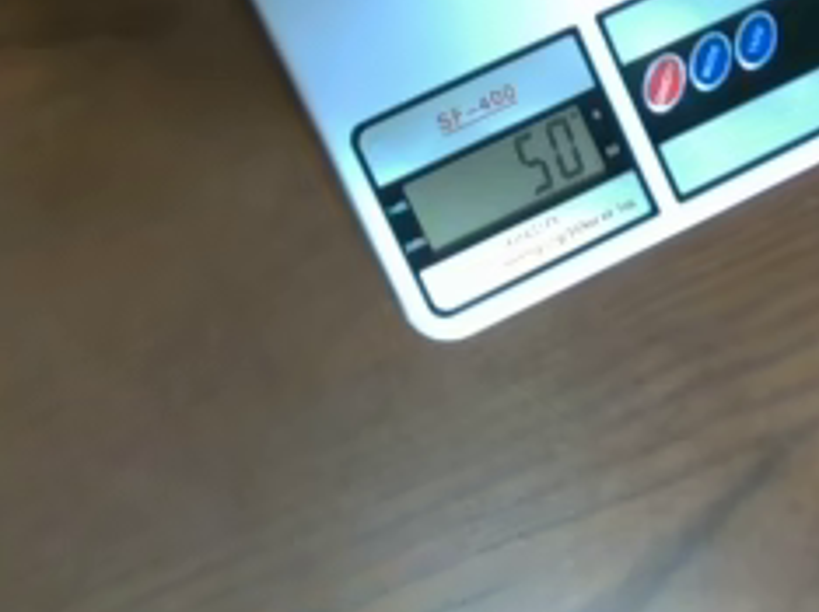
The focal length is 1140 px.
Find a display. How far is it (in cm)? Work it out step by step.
Location: (537, 162)
Opposite edges: (418, 217), (594, 138)
Span in pixels = √((594 − 418)² + (217 − 138)²) = 193 px
Real span ≈ 5.2 cm
Depth = focal length × real span / span in pixels = 1140 × 5.2 / 193 = 30.7 cm
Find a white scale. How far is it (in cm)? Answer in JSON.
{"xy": [582, 47], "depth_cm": 30.4}
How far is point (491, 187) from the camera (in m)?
0.301
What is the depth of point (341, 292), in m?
0.313
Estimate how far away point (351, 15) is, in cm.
29.4
